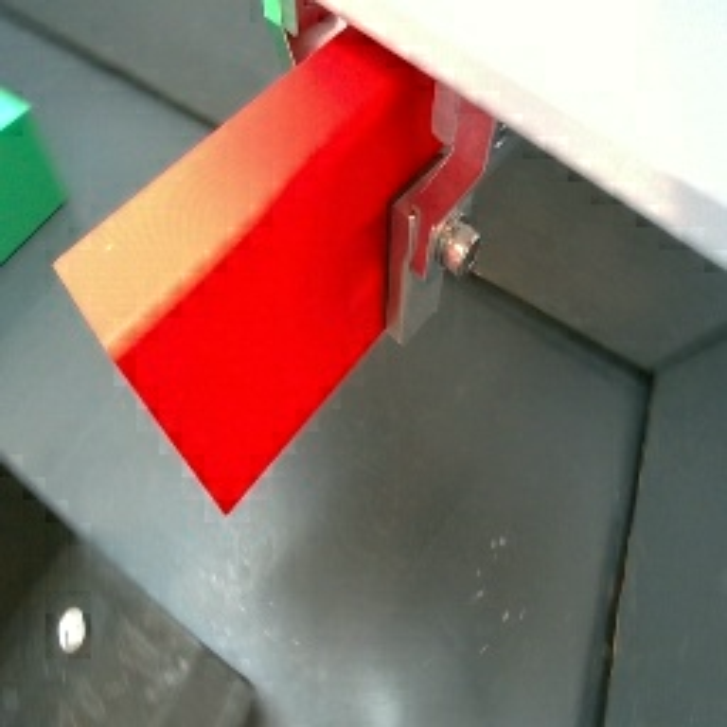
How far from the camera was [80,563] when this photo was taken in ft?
0.617

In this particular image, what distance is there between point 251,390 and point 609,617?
0.186m

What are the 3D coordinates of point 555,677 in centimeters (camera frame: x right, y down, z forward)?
(8.5, 10.0, 18.6)

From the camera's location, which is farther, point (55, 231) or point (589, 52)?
point (55, 231)

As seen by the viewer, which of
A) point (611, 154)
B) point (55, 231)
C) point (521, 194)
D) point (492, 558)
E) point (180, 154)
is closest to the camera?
point (611, 154)

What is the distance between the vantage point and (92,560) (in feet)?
0.619

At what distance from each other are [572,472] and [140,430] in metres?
0.222

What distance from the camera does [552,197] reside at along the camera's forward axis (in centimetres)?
25.1

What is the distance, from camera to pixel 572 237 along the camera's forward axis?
0.250m

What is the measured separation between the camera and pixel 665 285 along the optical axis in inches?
9.32

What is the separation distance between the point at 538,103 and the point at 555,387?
20.4 centimetres

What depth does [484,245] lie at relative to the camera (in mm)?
268

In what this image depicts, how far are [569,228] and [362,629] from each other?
19.5 centimetres

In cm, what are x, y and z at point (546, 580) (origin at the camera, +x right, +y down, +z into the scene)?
(8.8, 7.5, 20.3)

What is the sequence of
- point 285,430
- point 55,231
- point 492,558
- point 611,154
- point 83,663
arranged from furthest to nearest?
point 55,231, point 492,558, point 83,663, point 285,430, point 611,154

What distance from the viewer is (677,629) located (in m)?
0.173

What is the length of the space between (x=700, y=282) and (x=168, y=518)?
0.283 meters

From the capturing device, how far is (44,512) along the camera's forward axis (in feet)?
0.568

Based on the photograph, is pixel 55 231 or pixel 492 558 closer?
pixel 492 558

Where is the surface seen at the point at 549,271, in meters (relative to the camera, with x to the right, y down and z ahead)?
(0.113, -0.040, 0.256)

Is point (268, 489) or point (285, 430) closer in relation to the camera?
point (285, 430)

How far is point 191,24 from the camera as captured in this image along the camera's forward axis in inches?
12.62

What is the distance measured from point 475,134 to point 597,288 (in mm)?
182
